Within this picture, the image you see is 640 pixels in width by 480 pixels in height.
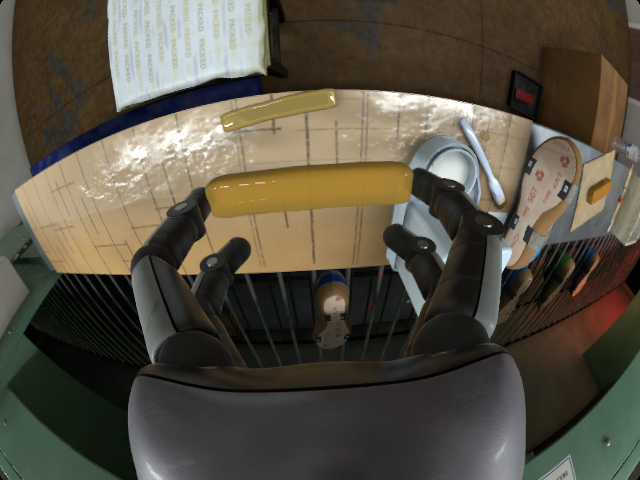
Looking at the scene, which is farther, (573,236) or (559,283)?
(559,283)

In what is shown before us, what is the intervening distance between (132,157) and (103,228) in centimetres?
16.4

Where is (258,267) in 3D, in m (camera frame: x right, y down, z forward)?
(-0.093, 0.042, 0.354)

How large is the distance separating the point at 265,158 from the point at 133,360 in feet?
3.984

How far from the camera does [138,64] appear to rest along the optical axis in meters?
0.293

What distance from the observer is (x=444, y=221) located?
90mm

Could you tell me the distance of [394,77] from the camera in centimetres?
81.6

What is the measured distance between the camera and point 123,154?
9.03 inches

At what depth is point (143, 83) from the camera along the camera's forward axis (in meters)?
0.320

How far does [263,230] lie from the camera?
12.39 inches

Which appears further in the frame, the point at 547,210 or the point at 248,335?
the point at 248,335

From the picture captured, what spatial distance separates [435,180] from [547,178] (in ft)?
0.981

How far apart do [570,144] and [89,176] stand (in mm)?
686

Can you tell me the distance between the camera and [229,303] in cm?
53.3

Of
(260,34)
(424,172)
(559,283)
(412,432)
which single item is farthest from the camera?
(559,283)

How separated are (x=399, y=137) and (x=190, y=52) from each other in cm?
41.3

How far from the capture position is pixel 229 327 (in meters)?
1.100

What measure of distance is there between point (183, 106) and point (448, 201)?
1.754 ft

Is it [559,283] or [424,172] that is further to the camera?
[559,283]

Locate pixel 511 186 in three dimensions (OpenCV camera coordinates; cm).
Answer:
(29.9, -8.4, 28.4)

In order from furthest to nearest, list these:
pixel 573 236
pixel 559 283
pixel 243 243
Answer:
pixel 559 283, pixel 573 236, pixel 243 243

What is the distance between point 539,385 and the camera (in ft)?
2.167

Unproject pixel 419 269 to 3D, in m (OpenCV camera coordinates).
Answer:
(0.050, 0.015, 0.113)
